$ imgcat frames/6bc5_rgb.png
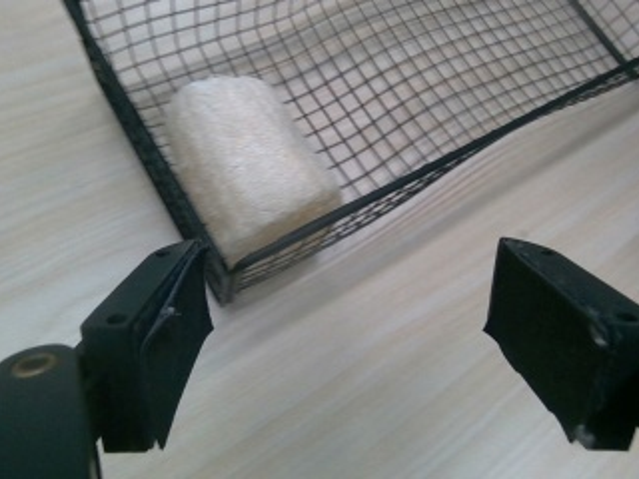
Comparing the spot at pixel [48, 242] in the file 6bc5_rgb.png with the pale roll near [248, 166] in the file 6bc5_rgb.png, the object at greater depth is the spot at pixel [48, 242] in the file 6bc5_rgb.png.
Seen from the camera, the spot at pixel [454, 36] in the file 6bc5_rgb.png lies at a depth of 31.6cm.
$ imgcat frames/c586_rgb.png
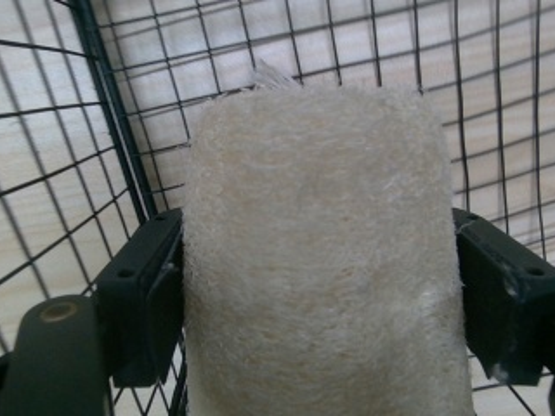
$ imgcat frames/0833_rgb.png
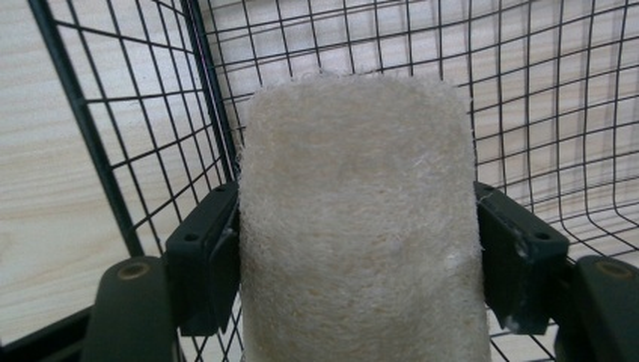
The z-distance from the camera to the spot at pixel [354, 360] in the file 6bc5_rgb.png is 22.7cm.
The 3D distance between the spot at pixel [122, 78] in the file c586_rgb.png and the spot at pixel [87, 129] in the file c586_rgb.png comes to 2.1cm.
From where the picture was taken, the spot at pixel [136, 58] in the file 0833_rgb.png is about 13.4cm away.
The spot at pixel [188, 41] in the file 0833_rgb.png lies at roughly 13.3cm from the camera.
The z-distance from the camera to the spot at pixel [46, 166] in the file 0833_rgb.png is 14.5cm.
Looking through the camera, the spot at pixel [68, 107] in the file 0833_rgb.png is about 13.8cm away.
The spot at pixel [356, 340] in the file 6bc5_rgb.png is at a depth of 23.1cm.
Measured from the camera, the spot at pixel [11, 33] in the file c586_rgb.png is 11.4cm away.
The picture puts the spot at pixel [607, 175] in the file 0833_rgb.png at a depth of 15.9cm.
